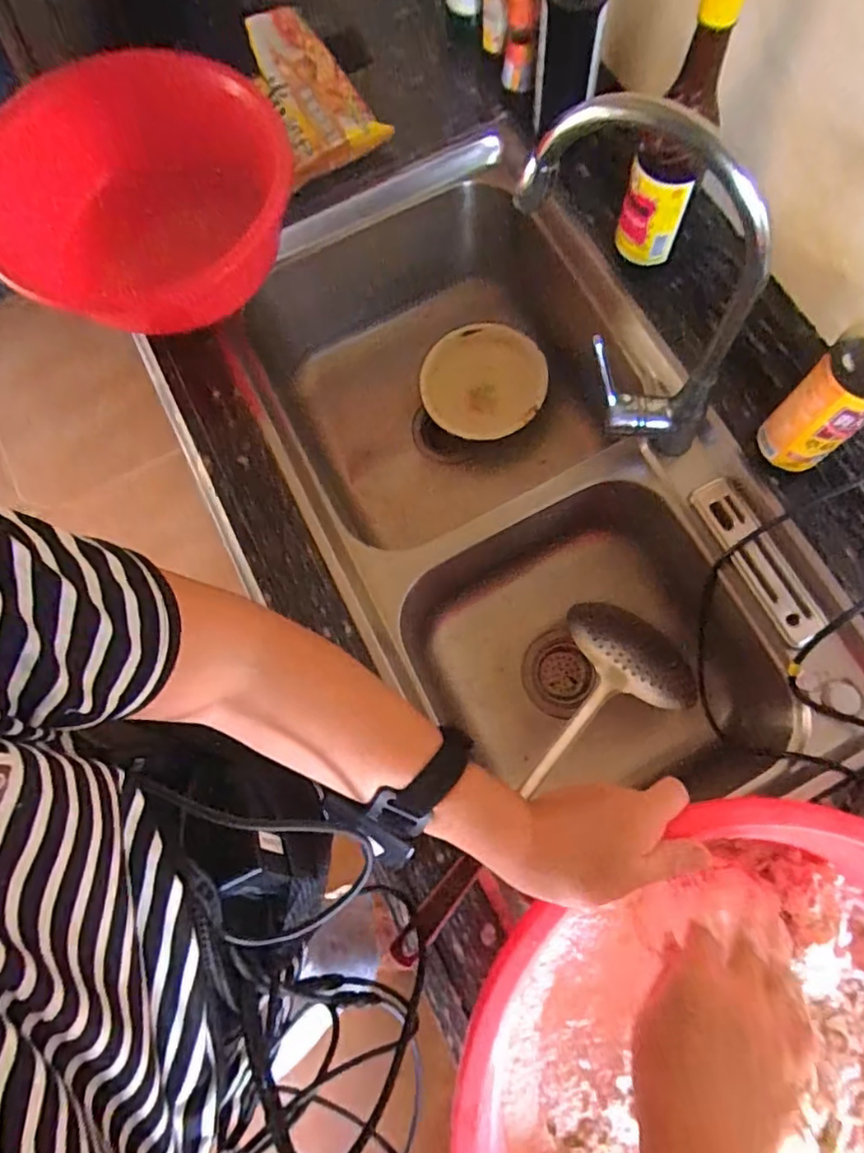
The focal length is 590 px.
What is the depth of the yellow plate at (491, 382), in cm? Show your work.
Edge pixels: (418, 382), (548, 382)
Physical size ~ 17.7 cm
Size in pixels = 548 - 418 = 130 px
Depth = focal length * physical size / size in pixels = 590 * 17.7 / 130 = 80.3 cm
